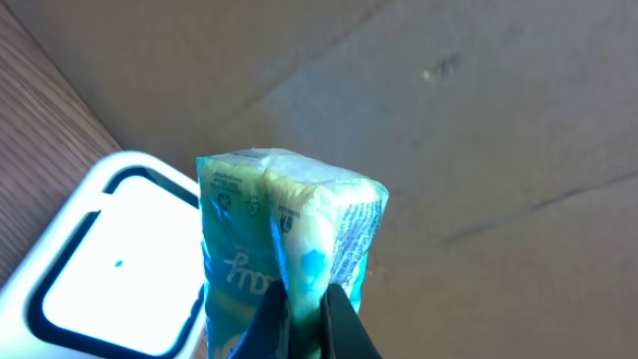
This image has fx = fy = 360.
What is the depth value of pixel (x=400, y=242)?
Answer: 23.5 cm.
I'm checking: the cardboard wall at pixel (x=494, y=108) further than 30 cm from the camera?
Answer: no
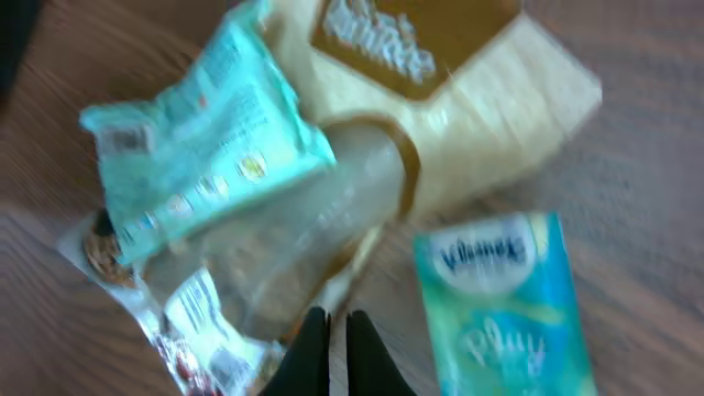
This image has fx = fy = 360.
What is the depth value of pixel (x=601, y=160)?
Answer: 13.7 cm.
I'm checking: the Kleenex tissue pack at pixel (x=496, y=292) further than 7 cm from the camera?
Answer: yes
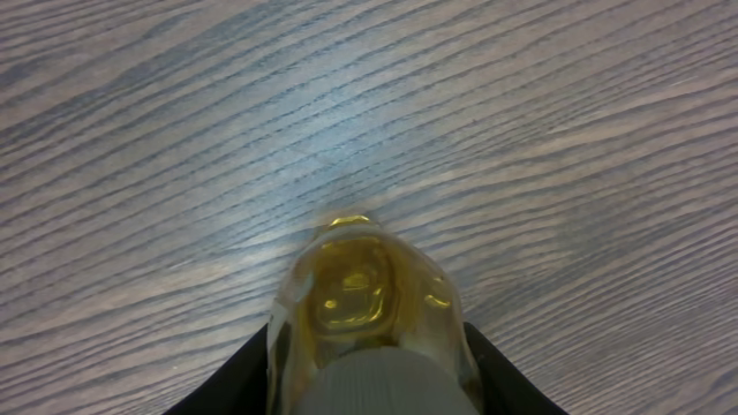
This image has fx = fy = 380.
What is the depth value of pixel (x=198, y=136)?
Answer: 18.8 cm.
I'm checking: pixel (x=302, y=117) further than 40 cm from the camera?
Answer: no
